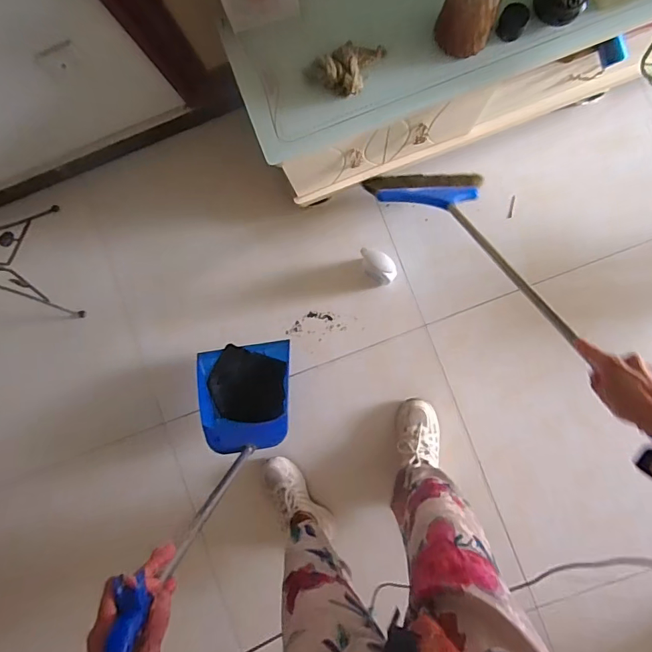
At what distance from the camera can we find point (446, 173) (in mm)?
1160

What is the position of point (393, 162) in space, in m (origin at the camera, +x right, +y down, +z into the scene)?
(0.176, -0.429, 1.112)

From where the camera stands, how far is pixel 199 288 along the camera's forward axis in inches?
50.82

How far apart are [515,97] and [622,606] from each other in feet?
4.168

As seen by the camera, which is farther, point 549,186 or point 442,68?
point 549,186

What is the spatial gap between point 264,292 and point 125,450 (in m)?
0.628

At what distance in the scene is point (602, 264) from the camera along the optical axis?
4.055 feet

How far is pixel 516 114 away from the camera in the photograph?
3.532 feet

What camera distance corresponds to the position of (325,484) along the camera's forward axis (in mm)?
1221

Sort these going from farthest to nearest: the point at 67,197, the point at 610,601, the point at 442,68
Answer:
the point at 67,197 > the point at 610,601 > the point at 442,68

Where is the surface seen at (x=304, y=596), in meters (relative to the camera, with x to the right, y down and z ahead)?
(-0.034, 0.447, 0.767)

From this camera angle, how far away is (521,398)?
48.18 inches

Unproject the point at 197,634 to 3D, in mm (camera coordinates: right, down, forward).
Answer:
(-325, 775, 1178)

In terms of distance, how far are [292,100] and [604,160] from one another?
92.9 centimetres

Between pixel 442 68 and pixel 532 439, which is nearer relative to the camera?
pixel 442 68

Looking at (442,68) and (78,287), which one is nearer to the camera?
(442,68)

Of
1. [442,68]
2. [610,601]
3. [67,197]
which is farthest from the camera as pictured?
[67,197]

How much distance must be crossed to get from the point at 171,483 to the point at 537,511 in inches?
40.00

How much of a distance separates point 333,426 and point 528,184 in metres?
0.859

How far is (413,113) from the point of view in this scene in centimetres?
90.6

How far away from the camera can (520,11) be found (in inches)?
29.45

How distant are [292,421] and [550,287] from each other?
0.816 metres

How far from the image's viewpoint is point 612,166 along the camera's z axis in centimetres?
119.6
